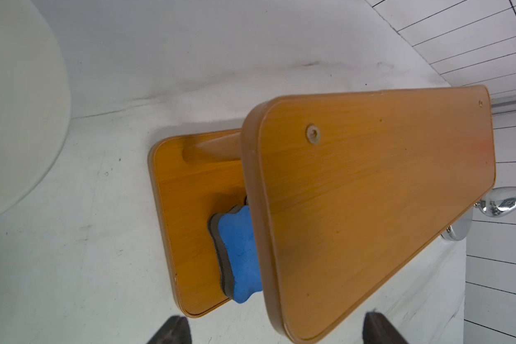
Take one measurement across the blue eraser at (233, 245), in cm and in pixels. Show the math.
True size: about 7.0 cm
Edge pixels: (228, 212), (244, 301)
Apparent size = sqrt((244 - 228)^2 + (301 - 212)^2) = 90 px
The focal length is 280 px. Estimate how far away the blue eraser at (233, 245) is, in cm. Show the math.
Distance from the camera = focal length * true size / apparent size = 280 * 7.0 / 90 = 21.8 cm
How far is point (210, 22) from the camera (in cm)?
24.8
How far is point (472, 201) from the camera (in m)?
0.236
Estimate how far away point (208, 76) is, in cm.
24.5
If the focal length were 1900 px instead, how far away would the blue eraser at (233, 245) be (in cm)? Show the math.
Distance from the camera = focal length * true size / apparent size = 1900 * 7.0 / 90 = 147.8 cm
